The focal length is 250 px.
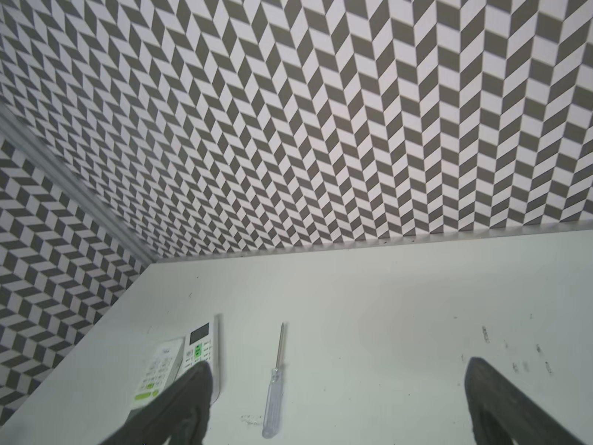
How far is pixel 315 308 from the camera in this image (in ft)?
1.347

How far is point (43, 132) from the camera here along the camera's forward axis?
1.910 ft

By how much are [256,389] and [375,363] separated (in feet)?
0.568

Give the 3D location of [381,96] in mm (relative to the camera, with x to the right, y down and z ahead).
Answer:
(114, -156, 321)

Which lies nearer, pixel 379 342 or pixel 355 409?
pixel 355 409

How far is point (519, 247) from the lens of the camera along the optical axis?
1.079 feet

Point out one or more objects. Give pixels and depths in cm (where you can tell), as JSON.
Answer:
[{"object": "display", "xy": [202, 347], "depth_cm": 45.5}, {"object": "clear handle", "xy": [273, 397]}]

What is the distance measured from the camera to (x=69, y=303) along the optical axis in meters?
0.672

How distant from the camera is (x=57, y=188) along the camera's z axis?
0.680 m

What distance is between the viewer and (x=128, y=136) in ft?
1.669

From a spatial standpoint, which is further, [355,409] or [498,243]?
[498,243]

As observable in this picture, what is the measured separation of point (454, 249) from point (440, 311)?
0.119 meters

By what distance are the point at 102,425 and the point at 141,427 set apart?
0.521 metres

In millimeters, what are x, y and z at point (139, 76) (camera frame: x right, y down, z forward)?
(-232, -206, 423)

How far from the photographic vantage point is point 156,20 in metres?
0.367

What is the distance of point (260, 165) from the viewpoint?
45.1cm

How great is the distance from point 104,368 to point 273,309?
1.213 feet

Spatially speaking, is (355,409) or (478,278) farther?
(478,278)
